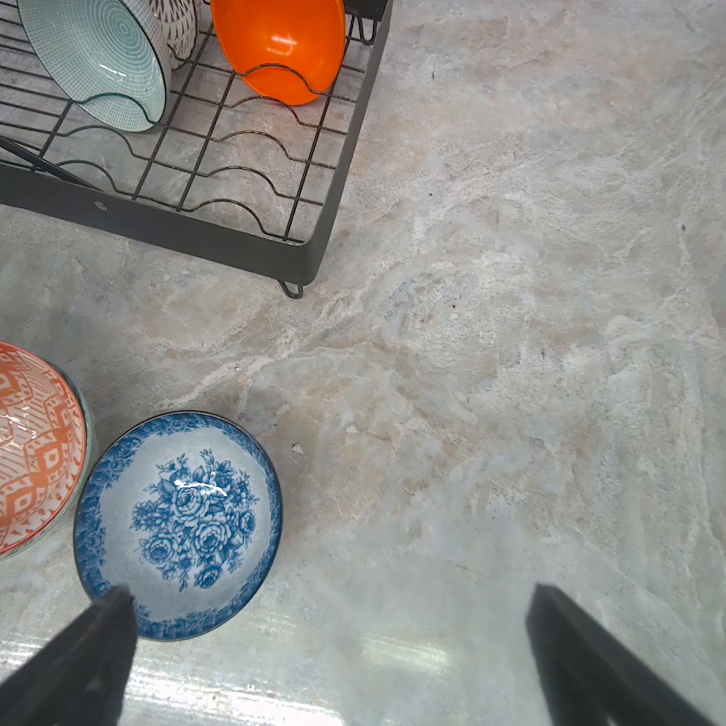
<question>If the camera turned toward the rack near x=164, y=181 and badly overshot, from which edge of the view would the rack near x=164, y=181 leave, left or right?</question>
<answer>right</answer>
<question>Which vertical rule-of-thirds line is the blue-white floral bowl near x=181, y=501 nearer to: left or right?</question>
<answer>left</answer>
